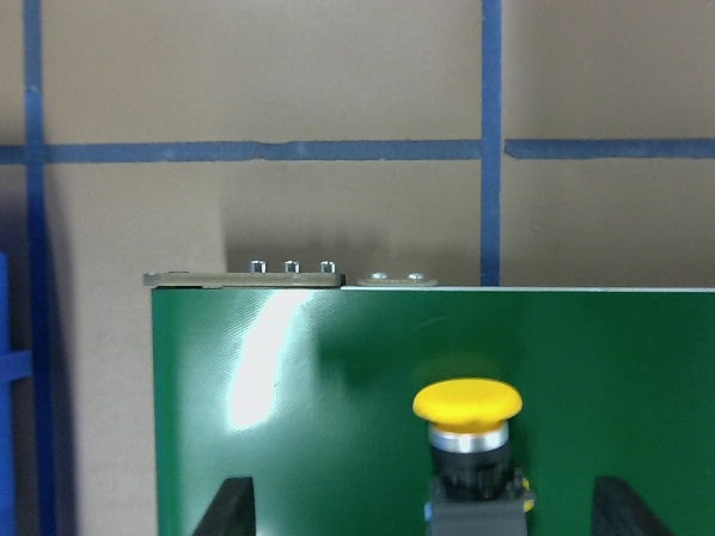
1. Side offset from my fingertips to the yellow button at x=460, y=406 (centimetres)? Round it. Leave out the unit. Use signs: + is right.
2
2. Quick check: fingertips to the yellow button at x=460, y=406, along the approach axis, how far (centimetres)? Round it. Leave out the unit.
6
